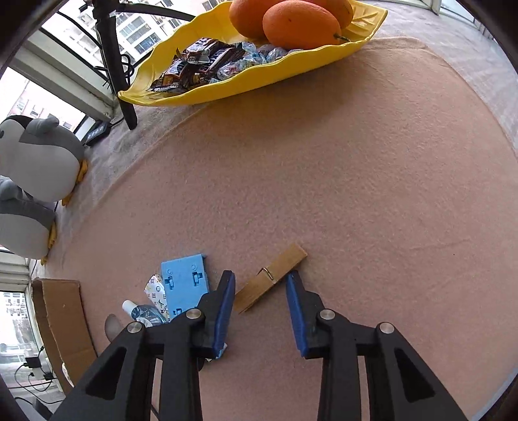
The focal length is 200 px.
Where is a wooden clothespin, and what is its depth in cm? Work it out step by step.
Position in the image: (275, 275)
Edges: (260, 270), (274, 286)
Span in pixels = sqrt((274 - 260)**2 + (286 - 270)**2) = 21 px
Physical span ~ 1.3 cm
Depth = focal length * physical span / span in pixels = 200 * 1.3 / 21 = 12.4 cm
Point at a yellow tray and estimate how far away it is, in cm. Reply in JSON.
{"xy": [227, 84], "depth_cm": 10.7}
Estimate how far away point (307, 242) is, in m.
0.128
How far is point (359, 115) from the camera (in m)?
0.131
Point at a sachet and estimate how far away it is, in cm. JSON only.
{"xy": [155, 288], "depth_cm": 14.0}
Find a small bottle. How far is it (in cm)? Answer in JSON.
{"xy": [142, 312], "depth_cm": 13.6}
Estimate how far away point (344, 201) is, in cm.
12.5
